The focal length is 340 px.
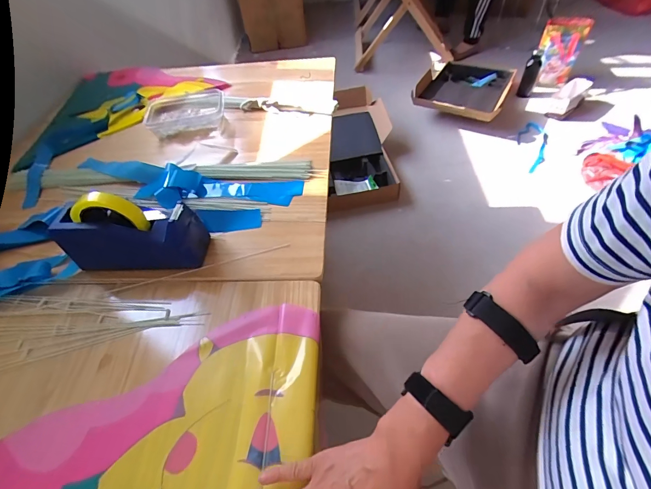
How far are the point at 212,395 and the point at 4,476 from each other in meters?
0.24

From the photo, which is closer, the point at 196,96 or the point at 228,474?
the point at 228,474

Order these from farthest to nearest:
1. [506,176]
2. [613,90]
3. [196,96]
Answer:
[613,90] → [506,176] → [196,96]

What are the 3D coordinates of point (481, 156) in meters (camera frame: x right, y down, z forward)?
(0.645, -0.364, 1.419)

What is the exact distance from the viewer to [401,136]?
1460 mm

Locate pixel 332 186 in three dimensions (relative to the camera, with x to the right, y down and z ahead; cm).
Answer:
(2.6, -22.4, 131.4)

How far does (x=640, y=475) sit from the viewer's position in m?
0.23

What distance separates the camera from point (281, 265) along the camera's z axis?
0.54 m

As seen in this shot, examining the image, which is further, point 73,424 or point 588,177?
point 588,177

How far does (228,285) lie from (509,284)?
38.4 cm

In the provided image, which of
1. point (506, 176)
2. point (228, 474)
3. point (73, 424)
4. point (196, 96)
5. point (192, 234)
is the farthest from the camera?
point (506, 176)

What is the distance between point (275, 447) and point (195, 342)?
0.18 meters

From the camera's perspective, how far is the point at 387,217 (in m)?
1.26

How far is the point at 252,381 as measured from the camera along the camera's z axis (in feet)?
1.40

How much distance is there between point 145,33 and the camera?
119.8cm

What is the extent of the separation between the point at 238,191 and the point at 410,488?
53.6 cm

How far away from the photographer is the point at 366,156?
1413 mm

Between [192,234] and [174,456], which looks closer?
[174,456]

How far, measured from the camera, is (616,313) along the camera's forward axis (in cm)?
34.5

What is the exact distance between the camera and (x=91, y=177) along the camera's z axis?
0.70 metres

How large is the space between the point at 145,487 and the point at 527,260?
0.45m

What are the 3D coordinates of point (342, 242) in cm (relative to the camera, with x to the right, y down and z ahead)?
(5.7, -0.7, 116.3)

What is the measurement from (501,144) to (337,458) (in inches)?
58.24
